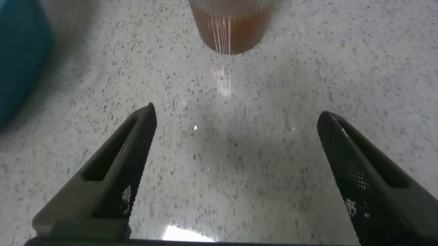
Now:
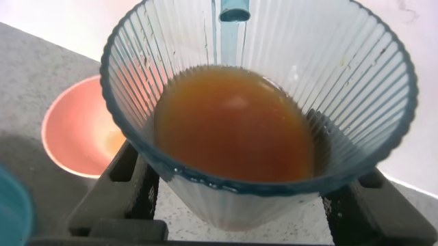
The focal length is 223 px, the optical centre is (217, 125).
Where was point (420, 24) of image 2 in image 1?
out of view
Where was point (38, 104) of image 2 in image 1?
out of view
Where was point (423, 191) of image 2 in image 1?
out of view
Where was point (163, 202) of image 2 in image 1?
out of view
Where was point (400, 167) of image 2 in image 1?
out of view
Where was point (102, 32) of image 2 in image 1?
out of view
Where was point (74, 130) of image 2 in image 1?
out of view
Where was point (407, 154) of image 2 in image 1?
out of view
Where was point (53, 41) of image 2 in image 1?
out of view
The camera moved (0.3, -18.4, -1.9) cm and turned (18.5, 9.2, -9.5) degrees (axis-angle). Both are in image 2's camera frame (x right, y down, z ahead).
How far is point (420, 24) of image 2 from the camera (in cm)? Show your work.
Same point in image 1: out of view, so can't triangulate
Depth by eye ≈ 21.1 cm
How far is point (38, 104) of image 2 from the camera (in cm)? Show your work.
Same point in image 1: out of view, so can't triangulate
Depth by eye ≈ 34.2 cm
